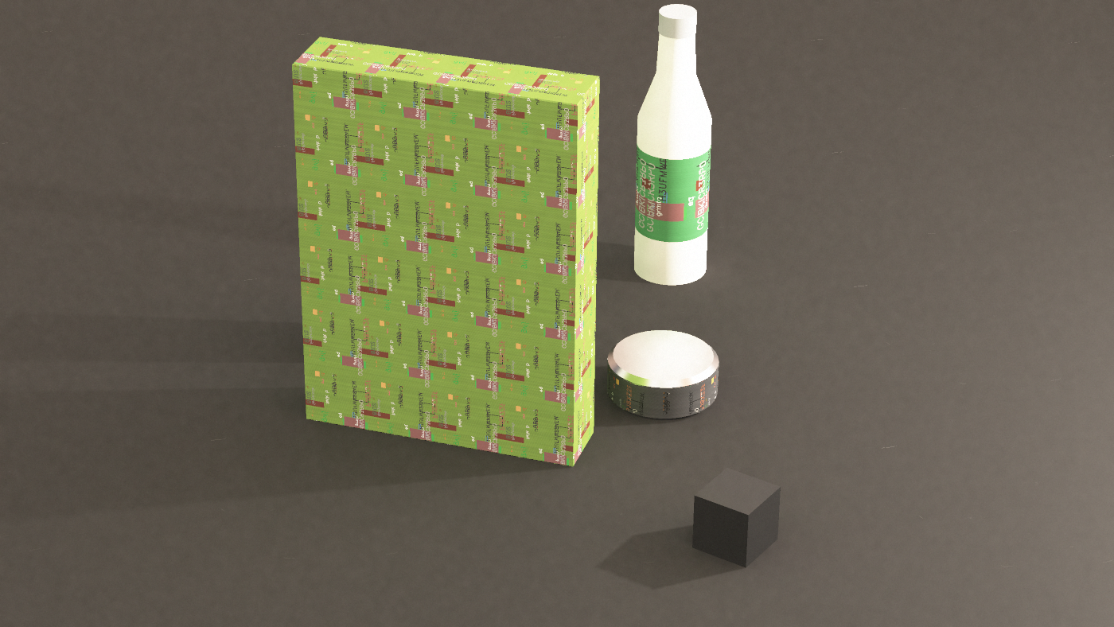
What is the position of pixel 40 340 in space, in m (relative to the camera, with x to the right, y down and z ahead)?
(-0.410, 0.022, 2.266)

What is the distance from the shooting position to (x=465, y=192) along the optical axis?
2.026 meters

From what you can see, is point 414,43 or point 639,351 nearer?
point 639,351

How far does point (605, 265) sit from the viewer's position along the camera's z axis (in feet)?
7.821

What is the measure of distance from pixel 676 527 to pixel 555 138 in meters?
0.293

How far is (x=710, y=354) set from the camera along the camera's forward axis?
7.170ft

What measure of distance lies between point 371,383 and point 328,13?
79.7 centimetres

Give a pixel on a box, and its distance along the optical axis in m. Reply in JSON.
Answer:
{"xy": [448, 247], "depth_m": 2.052}

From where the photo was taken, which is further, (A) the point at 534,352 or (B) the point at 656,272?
(B) the point at 656,272

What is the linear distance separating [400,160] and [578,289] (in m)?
0.156

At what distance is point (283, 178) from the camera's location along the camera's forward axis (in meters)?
2.520

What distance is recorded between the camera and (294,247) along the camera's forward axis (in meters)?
2.408

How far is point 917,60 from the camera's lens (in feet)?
9.035

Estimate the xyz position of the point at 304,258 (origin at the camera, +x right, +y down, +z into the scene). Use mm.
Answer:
(-185, -40, 2096)

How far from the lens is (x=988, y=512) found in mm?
2060

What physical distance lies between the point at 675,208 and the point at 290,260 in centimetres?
32.8

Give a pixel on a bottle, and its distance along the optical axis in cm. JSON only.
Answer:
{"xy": [673, 160], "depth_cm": 229.9}

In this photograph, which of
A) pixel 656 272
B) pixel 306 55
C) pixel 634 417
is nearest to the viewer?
pixel 306 55

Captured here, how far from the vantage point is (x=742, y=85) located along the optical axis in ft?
8.856
